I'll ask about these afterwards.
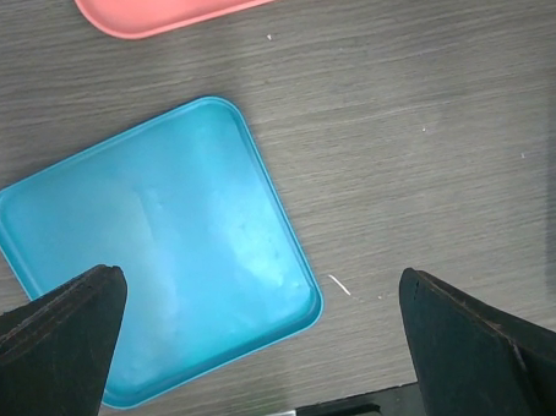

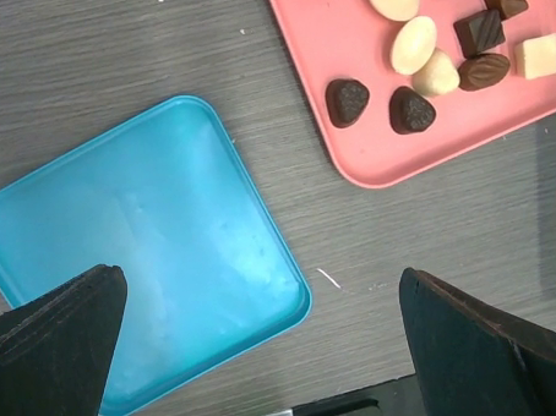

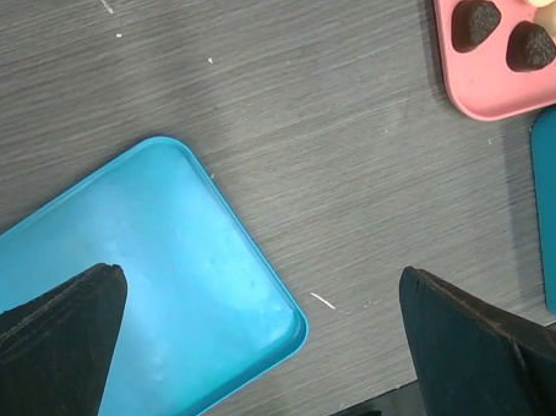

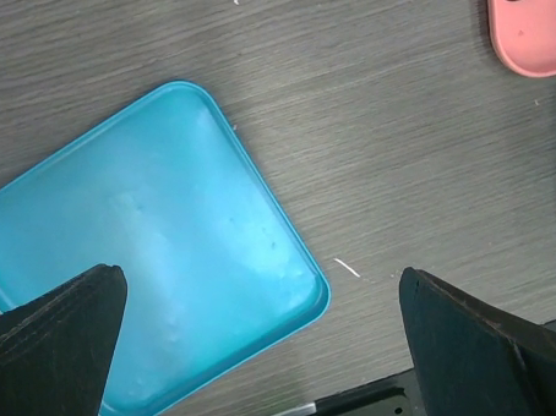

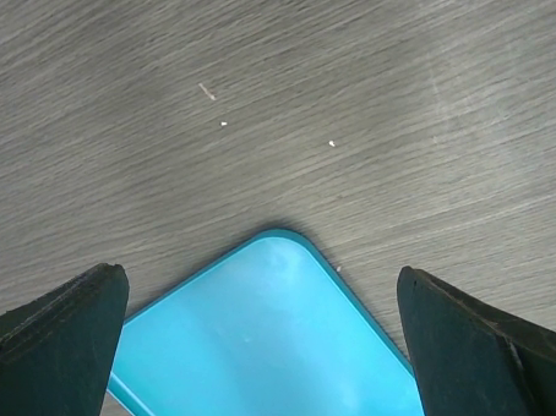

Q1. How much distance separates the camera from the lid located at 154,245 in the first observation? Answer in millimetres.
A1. Close to 341 millimetres.

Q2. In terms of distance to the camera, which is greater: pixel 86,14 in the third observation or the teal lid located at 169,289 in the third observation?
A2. The farther one is the teal lid located at 169,289 in the third observation.

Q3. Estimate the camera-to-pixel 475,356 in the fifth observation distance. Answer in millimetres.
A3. Estimated at 95 millimetres.

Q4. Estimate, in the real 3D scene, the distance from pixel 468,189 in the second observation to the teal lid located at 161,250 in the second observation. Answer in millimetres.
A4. Approximately 233 millimetres.

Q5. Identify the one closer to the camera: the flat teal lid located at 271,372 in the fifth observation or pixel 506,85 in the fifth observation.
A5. Pixel 506,85 in the fifth observation, by the look of it.

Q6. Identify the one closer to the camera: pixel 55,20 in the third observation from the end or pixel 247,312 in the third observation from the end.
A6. Closer: pixel 55,20 in the third observation from the end

